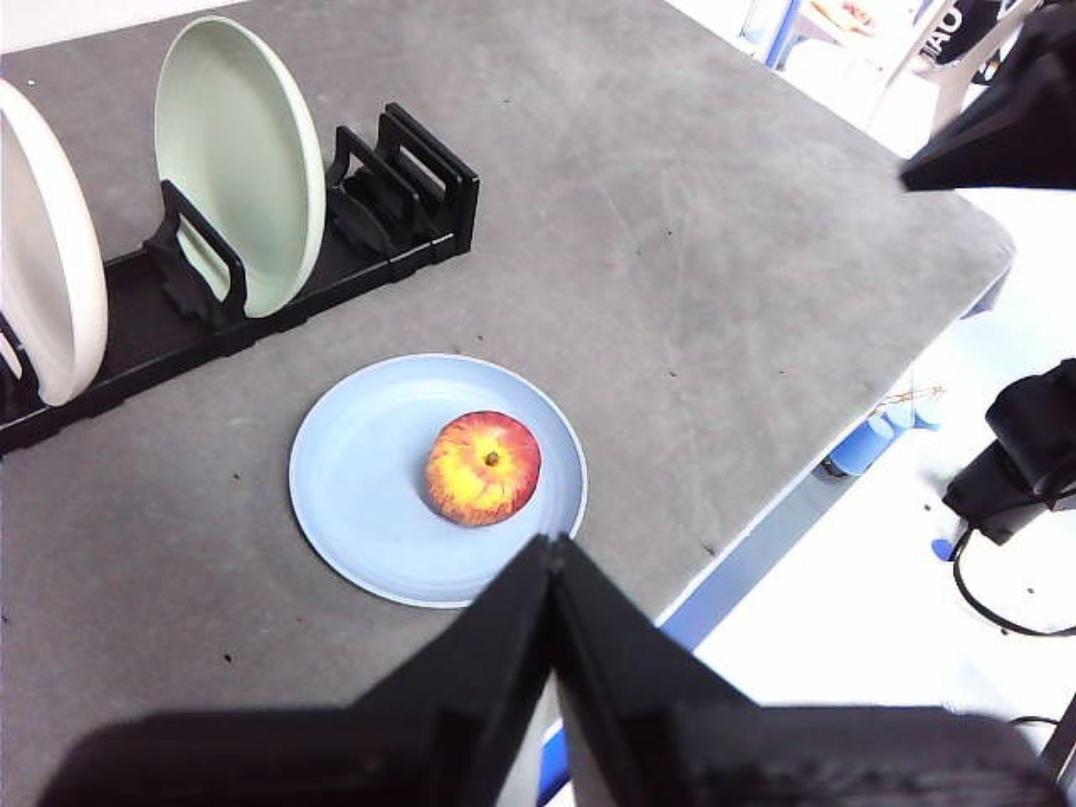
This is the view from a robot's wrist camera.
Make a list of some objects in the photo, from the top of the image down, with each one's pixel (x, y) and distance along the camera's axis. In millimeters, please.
- white plate: [234, 131]; 548 mm
- black dish rack: [397, 207]; 658 mm
- white plate: [52, 291]; 486 mm
- red apple: [481, 468]; 497 mm
- light blue plate: [357, 485]; 519 mm

